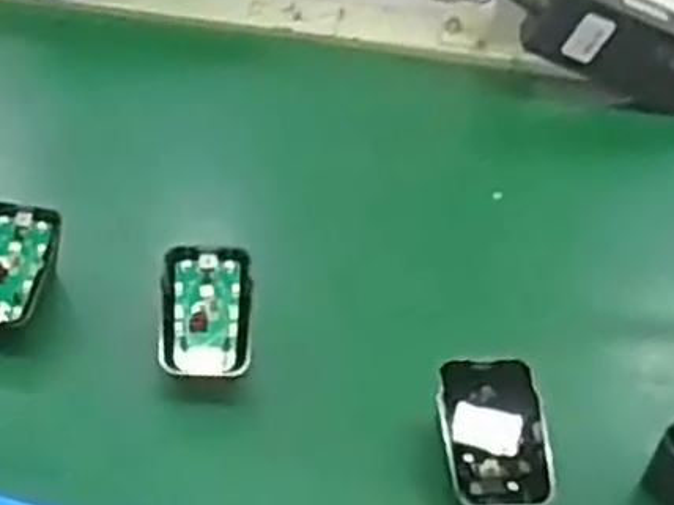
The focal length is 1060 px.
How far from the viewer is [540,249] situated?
792mm

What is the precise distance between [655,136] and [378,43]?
197mm

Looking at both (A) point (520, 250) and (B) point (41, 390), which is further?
(A) point (520, 250)

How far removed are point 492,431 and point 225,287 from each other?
143mm

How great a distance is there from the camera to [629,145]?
0.765 meters

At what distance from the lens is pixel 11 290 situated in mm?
512

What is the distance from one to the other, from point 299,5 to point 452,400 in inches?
15.30

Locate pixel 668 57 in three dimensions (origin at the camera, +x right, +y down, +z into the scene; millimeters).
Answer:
(200, -119, 690)

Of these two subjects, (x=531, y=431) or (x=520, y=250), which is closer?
(x=531, y=431)

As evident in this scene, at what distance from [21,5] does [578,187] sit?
41.9 centimetres

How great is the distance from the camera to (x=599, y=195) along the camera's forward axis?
0.781m

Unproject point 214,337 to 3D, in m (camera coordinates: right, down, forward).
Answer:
(-0.059, 0.041, 0.505)

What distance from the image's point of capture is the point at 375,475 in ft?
2.551

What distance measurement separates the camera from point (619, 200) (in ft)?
2.558

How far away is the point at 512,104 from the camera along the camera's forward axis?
0.764 metres

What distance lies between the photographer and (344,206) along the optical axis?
77.9 centimetres

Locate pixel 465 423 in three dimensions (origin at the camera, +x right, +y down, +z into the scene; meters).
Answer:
(0.056, 0.077, 0.481)

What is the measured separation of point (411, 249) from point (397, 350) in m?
0.075

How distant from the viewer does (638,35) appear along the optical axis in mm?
681

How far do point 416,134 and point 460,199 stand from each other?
0.186ft
